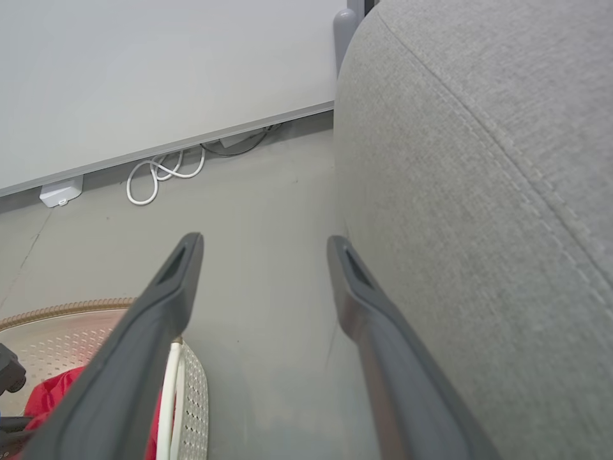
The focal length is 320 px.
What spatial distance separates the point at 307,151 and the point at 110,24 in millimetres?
425

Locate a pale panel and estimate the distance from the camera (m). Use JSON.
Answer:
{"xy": [84, 84], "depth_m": 0.513}

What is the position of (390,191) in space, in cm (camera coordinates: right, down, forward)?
(5.2, -2.5, 20.5)

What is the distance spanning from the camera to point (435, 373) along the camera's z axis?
64 mm

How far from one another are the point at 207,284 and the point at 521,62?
0.47 m

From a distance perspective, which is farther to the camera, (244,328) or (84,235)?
(84,235)

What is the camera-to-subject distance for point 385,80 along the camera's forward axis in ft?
0.72

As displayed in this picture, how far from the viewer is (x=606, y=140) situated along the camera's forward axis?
115mm

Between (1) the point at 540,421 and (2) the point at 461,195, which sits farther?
(2) the point at 461,195

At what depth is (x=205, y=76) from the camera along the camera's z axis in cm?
55.7

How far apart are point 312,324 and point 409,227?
0.982 feet

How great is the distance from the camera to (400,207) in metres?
0.19

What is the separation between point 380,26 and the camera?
254 millimetres

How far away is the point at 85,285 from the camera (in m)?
0.53

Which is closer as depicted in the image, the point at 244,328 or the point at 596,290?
the point at 596,290

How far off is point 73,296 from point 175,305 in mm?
597

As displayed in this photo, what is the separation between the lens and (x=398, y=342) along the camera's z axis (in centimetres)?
6.9

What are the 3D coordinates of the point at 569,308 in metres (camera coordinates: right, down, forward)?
(0.081, 0.024, 0.103)
